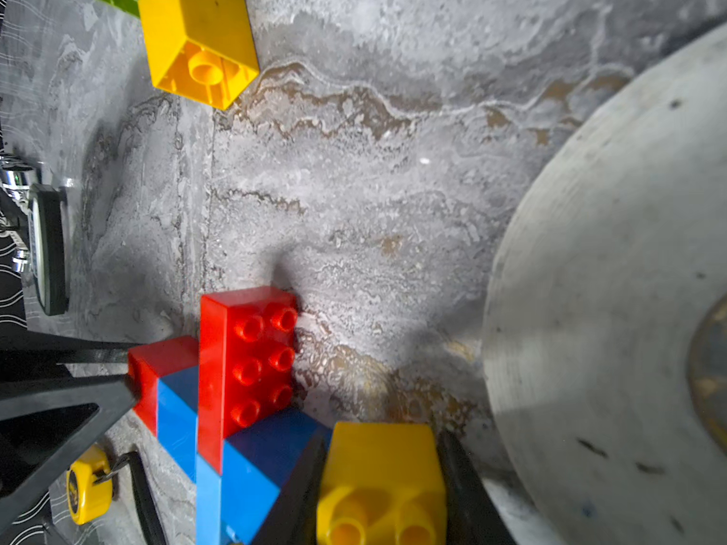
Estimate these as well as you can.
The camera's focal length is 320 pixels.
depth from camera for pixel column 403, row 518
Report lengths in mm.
About 74 mm

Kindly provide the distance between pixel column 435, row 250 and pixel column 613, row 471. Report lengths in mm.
About 66 mm

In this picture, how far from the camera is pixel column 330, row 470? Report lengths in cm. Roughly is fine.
About 8 cm

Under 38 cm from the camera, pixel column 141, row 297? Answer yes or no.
Yes

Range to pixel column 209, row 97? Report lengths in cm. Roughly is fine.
About 16 cm

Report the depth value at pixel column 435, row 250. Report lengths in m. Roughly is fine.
About 0.10 m

